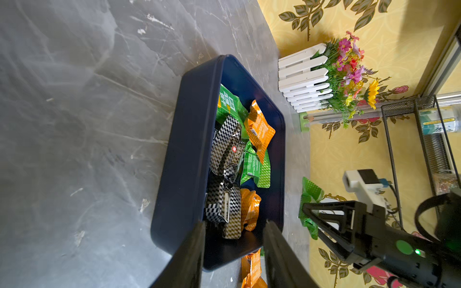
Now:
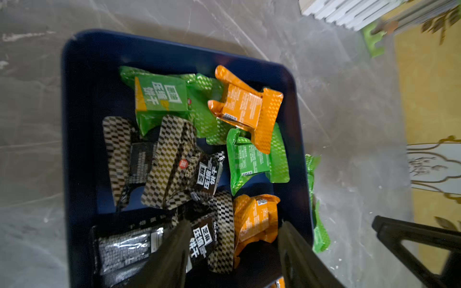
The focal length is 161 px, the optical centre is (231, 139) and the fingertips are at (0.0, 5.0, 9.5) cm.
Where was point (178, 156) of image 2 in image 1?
[231, 144]
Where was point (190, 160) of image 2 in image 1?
[238, 148]
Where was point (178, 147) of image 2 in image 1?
[230, 138]
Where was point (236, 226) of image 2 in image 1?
[242, 208]
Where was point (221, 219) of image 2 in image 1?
[233, 200]
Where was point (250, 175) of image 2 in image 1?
[250, 176]
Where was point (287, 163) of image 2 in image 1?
[270, 175]
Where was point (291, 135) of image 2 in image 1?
[276, 157]
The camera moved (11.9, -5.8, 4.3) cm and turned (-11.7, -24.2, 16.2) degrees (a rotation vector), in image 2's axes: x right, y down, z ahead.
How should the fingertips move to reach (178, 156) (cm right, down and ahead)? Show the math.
Match in image 1: (231, 144)
Lens distortion: small
Corrected for the turn = (231, 144) rotated by (11.7, 24.2, -16.2) degrees = (300, 99)
Parallax in x = 300 - 178 = 122 px
Pixels from centre = 300 - 231 = 69 px
Depth = (focal length * move right - pixels from centre * move ahead) / parallax = (161 * 11.9 - 69 * 4.3) / 122 = (1915.9 - 296.7) / 122 = 1619.2 / 122 = 13.3 cm
Right of the camera = (x - centre x) * depth / focal length = (178 - 231) * 13.3 / 161 = -4.4 cm
Down from the camera = (y - centre y) * depth / focal length = (156 - 139) * 13.3 / 161 = 1.4 cm
Offset = (right, down, depth) - fingertips = (-4.4, 1.4, 13.3) - (0.0, 5.0, 9.5) = (-4.4, -3.6, 3.8) cm
Is that point where the fingertips would close? no
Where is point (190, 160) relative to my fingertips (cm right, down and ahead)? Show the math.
Match in image 1: (238, 148)
Lens distortion: small
Corrected for the turn = (238, 148) rotated by (11.7, 24.2, -16.2) degrees = (309, 101)
Parallax in x = 309 - 190 = 119 px
Pixels from centre = 309 - 231 = 78 px
Depth = (focal length * move right - pixels from centre * move ahead) / parallax = (161 * 11.9 - 78 * 4.3) / 119 = (1915.9 - 335.4) / 119 = 1580.5 / 119 = 13.3 cm
Right of the camera = (x - centre x) * depth / focal length = (190 - 231) * 13.3 / 161 = -3.4 cm
Down from the camera = (y - centre y) * depth / focal length = (160 - 139) * 13.3 / 161 = 1.7 cm
Offset = (right, down, depth) - fingertips = (-3.4, 1.7, 13.3) - (0.0, 5.0, 9.5) = (-3.4, -3.3, 3.8) cm
Is that point where the fingertips would close? no
